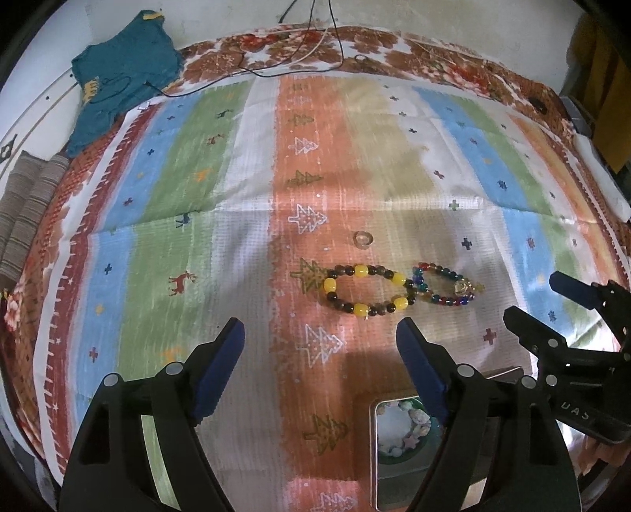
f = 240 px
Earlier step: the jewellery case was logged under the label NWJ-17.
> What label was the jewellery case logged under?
The jewellery case was logged under the label NWJ-17.
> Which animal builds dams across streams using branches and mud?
The beaver
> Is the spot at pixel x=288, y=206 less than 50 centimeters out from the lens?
Yes
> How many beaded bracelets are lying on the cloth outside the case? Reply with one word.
Two
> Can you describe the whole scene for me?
A cloth with colourful stripes and little printed trees, stars and animals is spread over a reddish floral fabric. Two beaded bracelets and a ring rest near the middle, and a case with a clear window sits near the bottom. Dark gripper jaws come in from the bottom and right, and a teal cloth item lies at the upper left.
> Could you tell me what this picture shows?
Two beaded bracelets, a small ring and a clear-topped case lie on a striped cloth, with black gripper jaws reaching in from the edges.
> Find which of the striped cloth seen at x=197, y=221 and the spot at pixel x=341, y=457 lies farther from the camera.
The striped cloth seen at x=197, y=221
